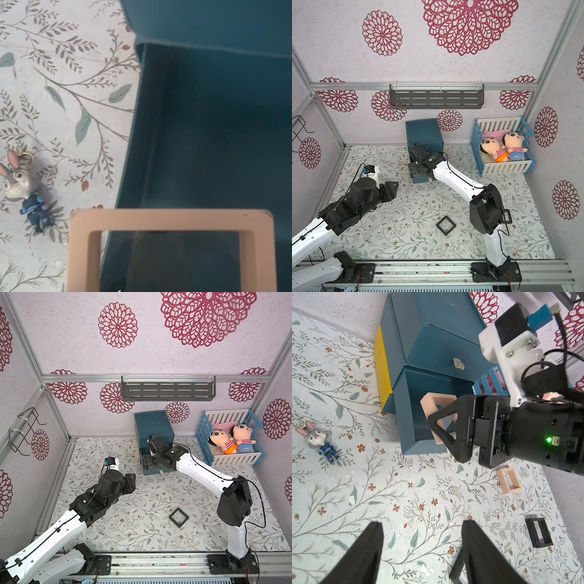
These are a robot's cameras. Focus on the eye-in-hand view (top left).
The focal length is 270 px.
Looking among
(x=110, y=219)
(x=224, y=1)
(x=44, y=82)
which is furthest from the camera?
(x=44, y=82)

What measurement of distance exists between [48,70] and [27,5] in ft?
0.31

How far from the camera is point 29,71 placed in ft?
1.12

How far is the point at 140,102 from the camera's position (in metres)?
0.16

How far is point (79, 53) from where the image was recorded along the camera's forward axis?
1.111ft

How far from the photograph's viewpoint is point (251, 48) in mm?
124

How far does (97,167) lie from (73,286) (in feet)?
0.72

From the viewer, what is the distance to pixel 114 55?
33.1cm

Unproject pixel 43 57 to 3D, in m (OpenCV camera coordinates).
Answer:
(-0.120, -0.097, 0.345)

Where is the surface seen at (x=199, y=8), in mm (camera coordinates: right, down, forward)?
(23, -52, 114)

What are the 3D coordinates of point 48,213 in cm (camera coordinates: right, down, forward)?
(-9.9, 6.7, 28.4)

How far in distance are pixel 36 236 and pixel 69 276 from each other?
0.761ft

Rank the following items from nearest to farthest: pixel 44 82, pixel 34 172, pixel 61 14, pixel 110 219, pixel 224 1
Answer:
pixel 110 219 < pixel 224 1 < pixel 34 172 < pixel 44 82 < pixel 61 14

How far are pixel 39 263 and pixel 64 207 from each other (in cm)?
5.8

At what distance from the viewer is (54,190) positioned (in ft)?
0.97

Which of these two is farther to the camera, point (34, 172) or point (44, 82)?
point (44, 82)

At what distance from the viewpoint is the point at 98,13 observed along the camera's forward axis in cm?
35.1

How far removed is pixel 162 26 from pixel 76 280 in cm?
10.4

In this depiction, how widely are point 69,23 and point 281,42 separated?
297 millimetres

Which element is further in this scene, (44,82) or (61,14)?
(61,14)

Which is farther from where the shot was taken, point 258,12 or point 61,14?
point 61,14

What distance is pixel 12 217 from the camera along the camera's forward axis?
0.972 feet

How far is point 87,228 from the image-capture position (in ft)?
0.27
